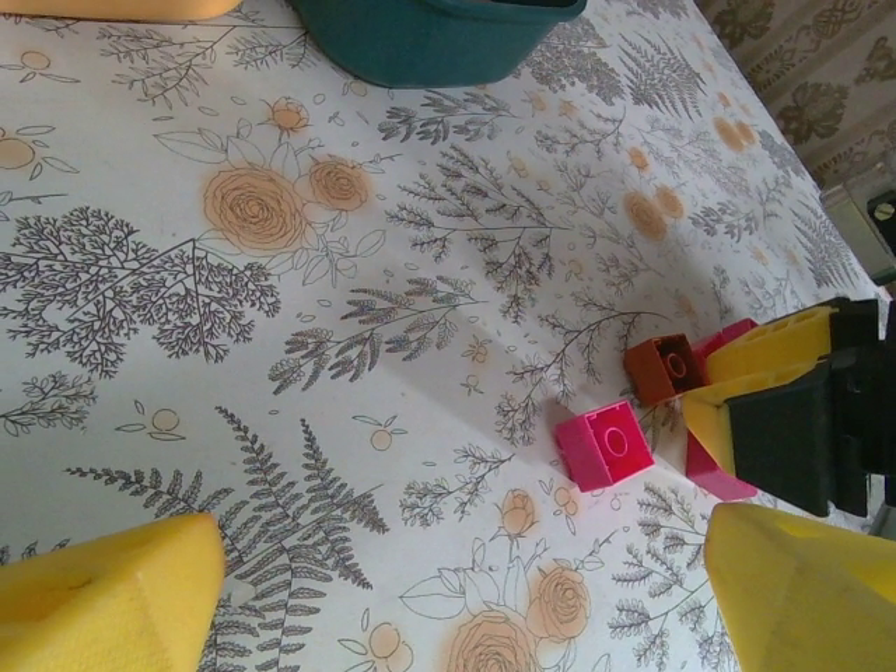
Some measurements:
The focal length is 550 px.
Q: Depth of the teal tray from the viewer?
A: 0.249 m
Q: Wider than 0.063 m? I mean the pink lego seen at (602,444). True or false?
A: False
